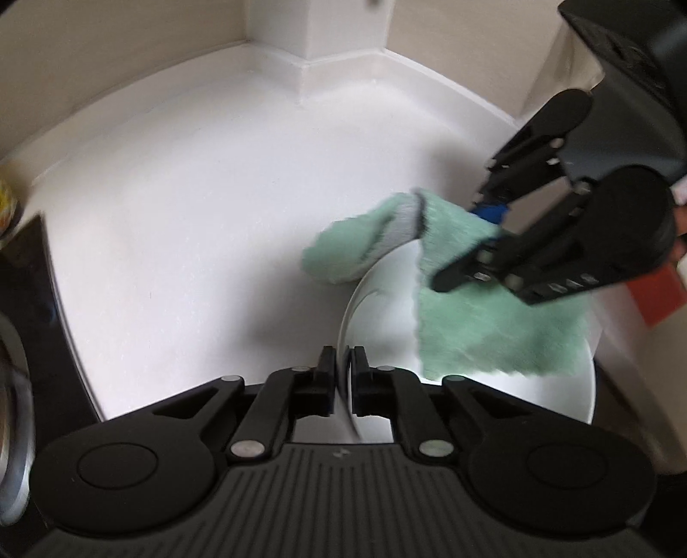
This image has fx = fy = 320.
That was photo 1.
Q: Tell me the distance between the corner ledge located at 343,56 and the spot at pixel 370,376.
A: Roughly 43 centimeters in a straight line.
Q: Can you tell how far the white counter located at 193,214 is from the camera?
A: It's 30 centimeters away.
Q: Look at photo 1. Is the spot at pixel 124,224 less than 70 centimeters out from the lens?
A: Yes
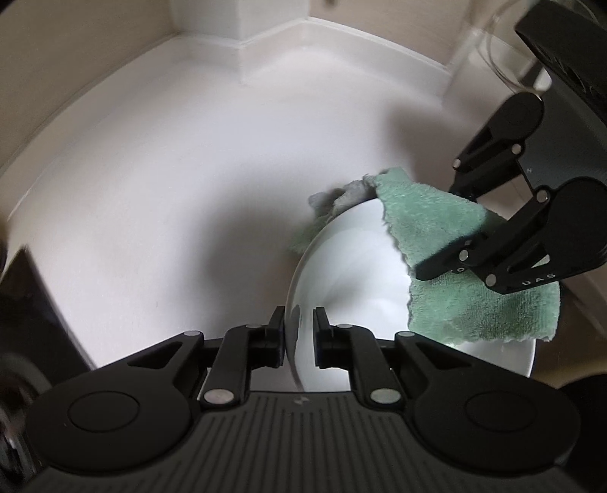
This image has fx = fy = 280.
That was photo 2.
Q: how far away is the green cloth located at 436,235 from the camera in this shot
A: Around 17 centimeters.
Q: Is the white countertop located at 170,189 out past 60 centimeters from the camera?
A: No
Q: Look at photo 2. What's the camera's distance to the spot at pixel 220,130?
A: 33 centimeters from the camera.
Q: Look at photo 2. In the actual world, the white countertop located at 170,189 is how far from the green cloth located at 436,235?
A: Straight line: 27 centimeters.
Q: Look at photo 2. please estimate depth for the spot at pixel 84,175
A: Somewhere near 30 centimeters.
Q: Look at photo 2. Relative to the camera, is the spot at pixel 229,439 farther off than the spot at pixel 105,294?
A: No
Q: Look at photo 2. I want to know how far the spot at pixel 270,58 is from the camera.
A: That's 38 centimeters.
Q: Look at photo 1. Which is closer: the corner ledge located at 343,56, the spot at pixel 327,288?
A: The nearer one is the spot at pixel 327,288.
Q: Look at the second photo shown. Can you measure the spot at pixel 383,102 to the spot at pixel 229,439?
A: About 43 centimeters apart.
